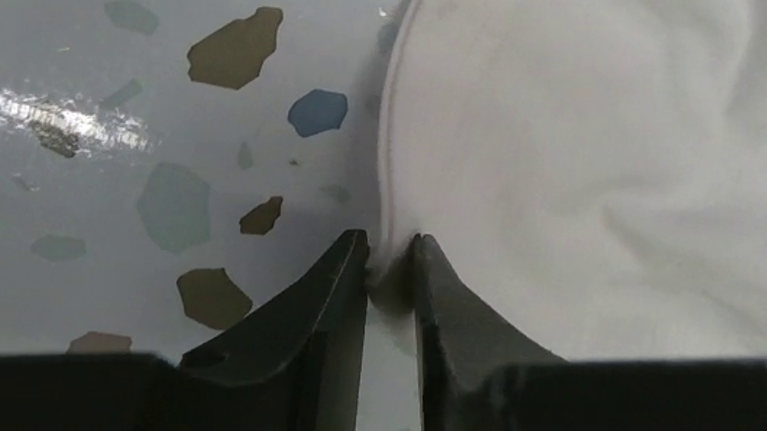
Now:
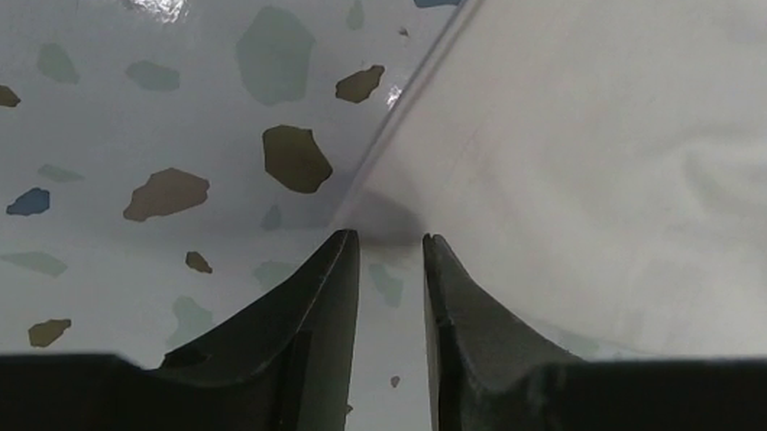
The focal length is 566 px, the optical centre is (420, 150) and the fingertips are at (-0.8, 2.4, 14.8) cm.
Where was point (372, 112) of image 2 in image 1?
[279, 240]
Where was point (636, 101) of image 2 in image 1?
[537, 174]
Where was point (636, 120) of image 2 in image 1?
[542, 190]
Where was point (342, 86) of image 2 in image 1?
[245, 221]
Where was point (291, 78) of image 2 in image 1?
[195, 224]
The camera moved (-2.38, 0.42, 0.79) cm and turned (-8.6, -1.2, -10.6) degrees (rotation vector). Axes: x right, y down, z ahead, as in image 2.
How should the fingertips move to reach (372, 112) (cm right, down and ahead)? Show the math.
Match in image 1: (279, 240)
Lens distortion: small
Without the rotation = (279, 240) rotated by (8.6, 1.2, 10.6) degrees = (287, 129)
Disparity in x = 287 - 372 = -85 px
Pixels from centre = 287 - 420 = -133 px
Depth = (focal length * move right - pixels from centre * move ahead) / disparity = (566 * (-2.38) - (-133) * 0.79) / (-85) = (-1347.08 - (-105.07)) / (-85) = -1242.01 / (-85) = 14.6 cm
Right of the camera = (x - centre x) * depth / focal length = (372 - 420) * 14.6 / 566 = -1.2 cm
Down from the camera = (y - centre y) * depth / focal length = (112 - 150) * 14.6 / 566 = -1.0 cm
Offset = (right, down, depth) - fingertips = (-1.2, -1.0, 14.6) - (-0.8, 2.4, 14.8) = (-0.4, -3.4, -0.2) cm
Would the fingertips close on that exact spot? no
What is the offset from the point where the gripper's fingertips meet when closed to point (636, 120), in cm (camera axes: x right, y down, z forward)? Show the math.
Match in image 1: (542, 190)
Lens distortion: small
Without the rotation = (542, 190) rotated by (8.6, 1.2, 10.6) degrees = (552, 128)
Disparity in x = 552 - 636 = -84 px
Pixels from centre = 552 - 420 = 132 px
Depth = (focal length * move right - pixels from centre * move ahead) / disparity = (566 * (-2.38) - 132 * 0.79) / (-84) = (-1347.08 - 104.28) / (-84) = -1451.36 / (-84) = 17.3 cm
Right of the camera = (x - centre x) * depth / focal length = (636 - 420) * 17.3 / 566 = 6.6 cm
Down from the camera = (y - centre y) * depth / focal length = (120 - 150) * 17.3 / 566 = -0.9 cm
Offset = (right, down, depth) - fingertips = (6.6, -0.9, 17.3) - (-0.8, 2.4, 14.8) = (7.4, -3.3, 2.5) cm
Would the fingertips close on that exact spot? no
